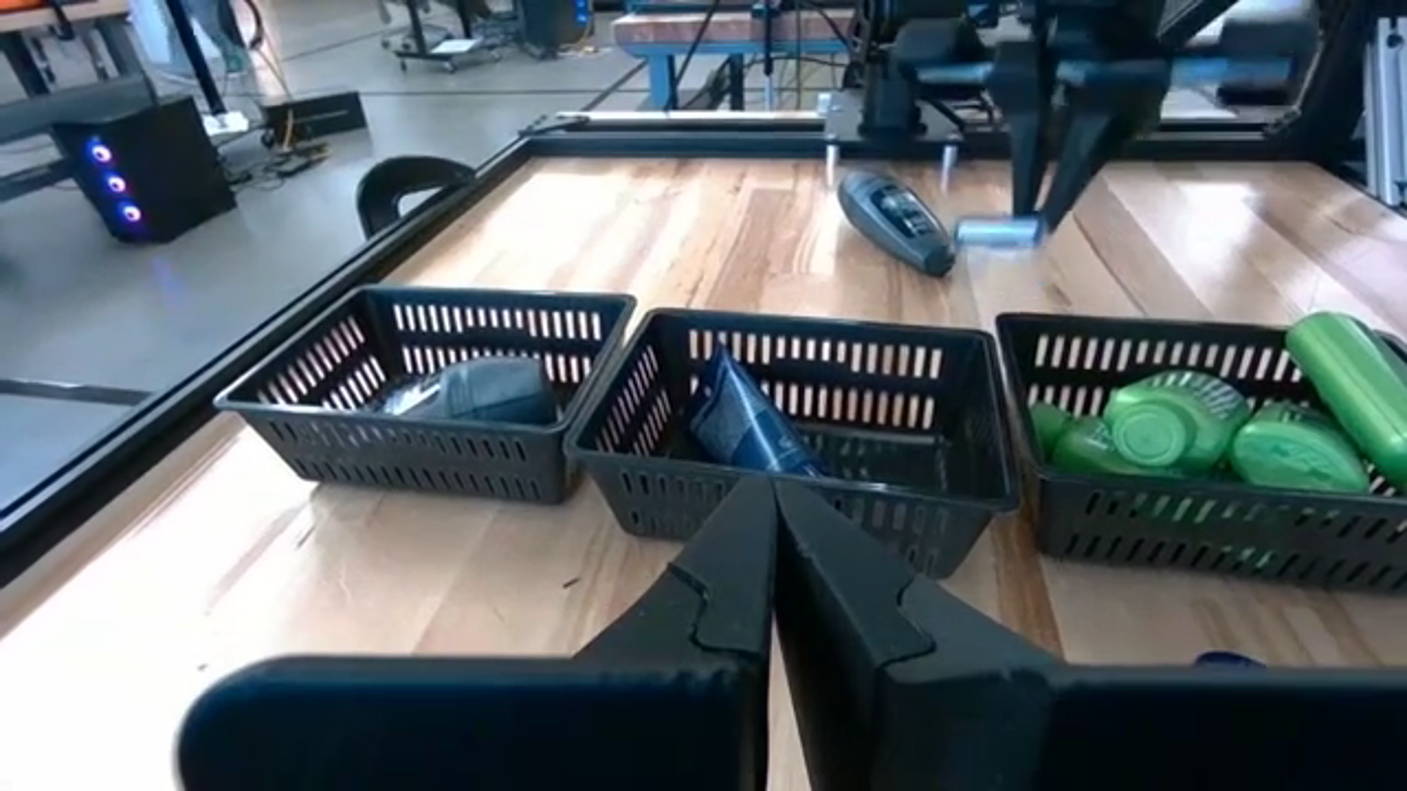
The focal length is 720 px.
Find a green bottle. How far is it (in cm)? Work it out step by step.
Position in the image: (1175, 416)
Edges: (1106, 421), (1243, 421)
Span in the image = 1243 − 1106 = 137 px
Physical span ≈ 4.8 cm
Distance = focal length × physical span ÷ span in the image = 720 × 4.8 ÷ 137 = 25.2 cm
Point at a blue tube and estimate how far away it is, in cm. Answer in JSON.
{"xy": [739, 427], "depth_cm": 30.8}
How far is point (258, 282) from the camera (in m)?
2.860
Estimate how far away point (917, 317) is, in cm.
43.9
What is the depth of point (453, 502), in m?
0.321
